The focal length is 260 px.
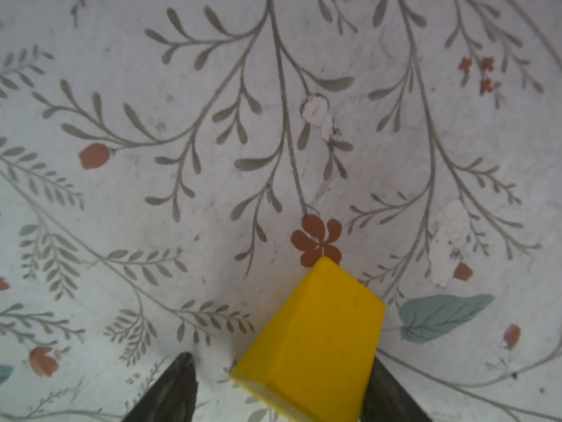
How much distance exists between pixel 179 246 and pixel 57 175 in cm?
4.7

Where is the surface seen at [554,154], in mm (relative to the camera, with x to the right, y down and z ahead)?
(85, -16, 84)

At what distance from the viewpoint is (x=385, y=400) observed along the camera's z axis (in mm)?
70

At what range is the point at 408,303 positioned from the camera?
9.3 cm

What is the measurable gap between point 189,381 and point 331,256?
0.06 m

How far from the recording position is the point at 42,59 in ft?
0.27

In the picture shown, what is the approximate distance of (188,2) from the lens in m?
0.08

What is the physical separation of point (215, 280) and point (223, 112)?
54 millimetres

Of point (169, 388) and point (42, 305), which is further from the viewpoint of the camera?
point (42, 305)

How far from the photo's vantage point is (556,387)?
9.7 cm

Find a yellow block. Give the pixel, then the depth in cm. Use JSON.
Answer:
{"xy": [314, 350], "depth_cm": 7.5}

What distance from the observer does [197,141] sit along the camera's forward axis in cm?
8.6

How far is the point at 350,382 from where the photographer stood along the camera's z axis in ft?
0.25

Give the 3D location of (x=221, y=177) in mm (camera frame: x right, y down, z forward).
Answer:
(-20, -10, 88)

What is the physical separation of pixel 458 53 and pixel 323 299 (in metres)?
0.08

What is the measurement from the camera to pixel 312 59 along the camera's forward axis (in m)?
0.08
